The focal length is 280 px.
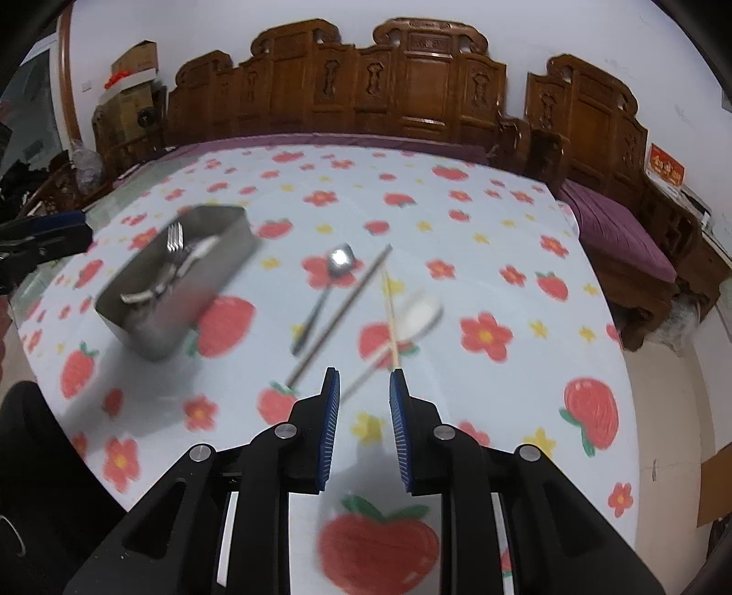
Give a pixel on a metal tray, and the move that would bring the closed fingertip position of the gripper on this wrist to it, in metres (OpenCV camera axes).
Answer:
(220, 263), offset (-0.160, -0.086, 0.151)

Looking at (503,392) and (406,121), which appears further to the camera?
(406,121)

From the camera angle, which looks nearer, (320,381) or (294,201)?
(320,381)

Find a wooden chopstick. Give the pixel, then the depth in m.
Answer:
(390, 316), 0.268 m

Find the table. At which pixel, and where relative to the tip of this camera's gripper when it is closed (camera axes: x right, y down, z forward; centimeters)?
(481, 256), offset (14.7, -10.3, 20.4)

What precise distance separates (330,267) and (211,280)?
0.436 feet

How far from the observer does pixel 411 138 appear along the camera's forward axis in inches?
42.45

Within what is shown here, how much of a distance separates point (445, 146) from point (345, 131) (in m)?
0.48

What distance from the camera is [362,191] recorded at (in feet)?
1.48

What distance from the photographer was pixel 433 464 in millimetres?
68

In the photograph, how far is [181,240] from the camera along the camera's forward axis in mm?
307

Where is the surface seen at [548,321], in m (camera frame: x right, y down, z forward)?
(0.203, 0.014, 0.263)

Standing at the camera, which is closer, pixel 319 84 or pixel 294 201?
pixel 294 201

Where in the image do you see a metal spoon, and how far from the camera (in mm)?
(341, 261), 298 mm

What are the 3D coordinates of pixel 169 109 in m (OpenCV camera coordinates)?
(-1.396, -1.424, 1.254)

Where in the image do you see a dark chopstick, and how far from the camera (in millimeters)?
(341, 314), 270 millimeters

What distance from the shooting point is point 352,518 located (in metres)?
0.15

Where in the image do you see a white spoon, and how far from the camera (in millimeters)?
(423,314), 263 millimeters

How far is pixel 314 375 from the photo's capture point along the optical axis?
227mm

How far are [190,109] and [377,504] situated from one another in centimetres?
214.6

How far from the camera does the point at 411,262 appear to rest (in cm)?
32.3

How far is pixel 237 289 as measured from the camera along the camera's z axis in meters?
0.29

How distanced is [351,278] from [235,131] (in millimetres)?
1578
